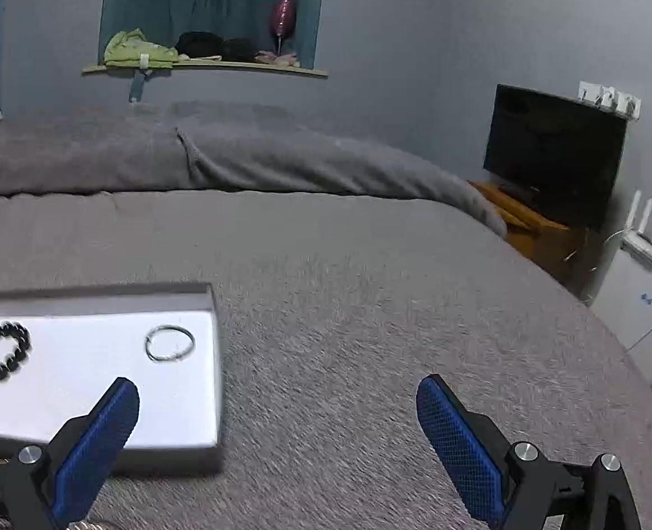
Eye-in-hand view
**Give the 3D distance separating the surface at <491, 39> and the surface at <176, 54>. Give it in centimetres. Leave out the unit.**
195.6

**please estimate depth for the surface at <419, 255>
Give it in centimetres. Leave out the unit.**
54.3

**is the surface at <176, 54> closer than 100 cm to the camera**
No

